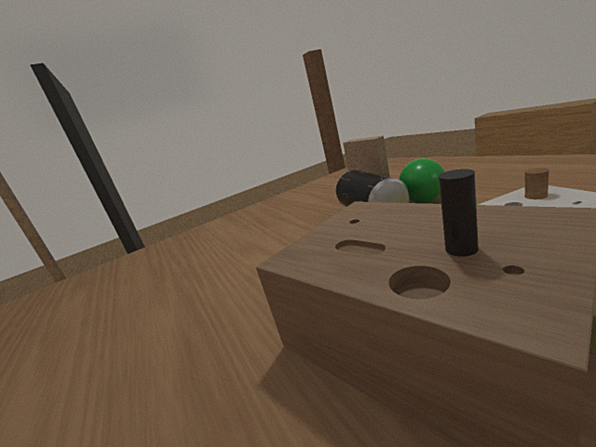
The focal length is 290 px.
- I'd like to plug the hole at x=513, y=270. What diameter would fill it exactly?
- 0.9 cm
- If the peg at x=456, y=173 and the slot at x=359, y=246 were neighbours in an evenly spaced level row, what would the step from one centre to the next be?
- 6.4 cm
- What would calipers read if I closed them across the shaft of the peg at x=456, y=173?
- 1.7 cm
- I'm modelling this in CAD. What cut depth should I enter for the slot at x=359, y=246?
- 0.4 cm
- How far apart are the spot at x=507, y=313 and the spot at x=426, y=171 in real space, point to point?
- 33.7 cm
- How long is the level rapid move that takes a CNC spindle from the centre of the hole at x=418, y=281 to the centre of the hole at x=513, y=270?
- 4.5 cm
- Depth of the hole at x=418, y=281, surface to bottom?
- 1.2 cm
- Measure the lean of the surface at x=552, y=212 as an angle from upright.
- 90 degrees
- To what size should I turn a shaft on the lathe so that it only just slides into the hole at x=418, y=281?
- 3.1 cm
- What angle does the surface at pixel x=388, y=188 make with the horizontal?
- 89 degrees
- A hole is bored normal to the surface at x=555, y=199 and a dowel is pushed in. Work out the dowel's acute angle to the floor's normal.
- 0 degrees
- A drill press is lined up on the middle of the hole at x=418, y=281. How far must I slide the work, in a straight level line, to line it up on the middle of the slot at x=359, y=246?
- 5.8 cm
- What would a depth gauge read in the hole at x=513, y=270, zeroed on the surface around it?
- 0.4 cm
